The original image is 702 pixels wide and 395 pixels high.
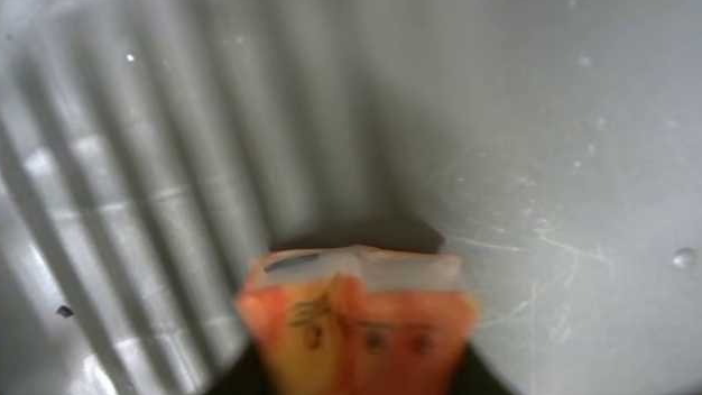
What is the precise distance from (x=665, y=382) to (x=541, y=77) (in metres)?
0.096

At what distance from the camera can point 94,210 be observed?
94 millimetres

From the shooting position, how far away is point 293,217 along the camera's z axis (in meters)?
0.095

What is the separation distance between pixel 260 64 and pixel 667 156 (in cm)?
10.3

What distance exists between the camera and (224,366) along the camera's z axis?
105 millimetres

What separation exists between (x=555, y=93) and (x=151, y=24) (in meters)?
0.097

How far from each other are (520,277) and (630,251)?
0.030 metres

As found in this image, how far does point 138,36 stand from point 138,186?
3.6 cm

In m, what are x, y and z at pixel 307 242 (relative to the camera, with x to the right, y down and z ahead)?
(-0.011, 0.012, 0.097)

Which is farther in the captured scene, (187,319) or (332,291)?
(187,319)

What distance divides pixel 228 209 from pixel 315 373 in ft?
0.154

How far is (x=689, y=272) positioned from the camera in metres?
0.098

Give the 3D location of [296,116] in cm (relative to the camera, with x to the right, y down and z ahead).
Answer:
(-1.3, -2.0, 8.9)

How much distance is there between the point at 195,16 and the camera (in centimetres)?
8.3

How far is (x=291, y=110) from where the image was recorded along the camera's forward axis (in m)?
0.089

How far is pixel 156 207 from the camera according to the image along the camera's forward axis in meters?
0.094

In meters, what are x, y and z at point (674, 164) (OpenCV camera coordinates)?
(0.082, -0.008, 0.091)

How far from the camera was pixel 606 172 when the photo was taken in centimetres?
9.2

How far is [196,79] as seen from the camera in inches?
3.43
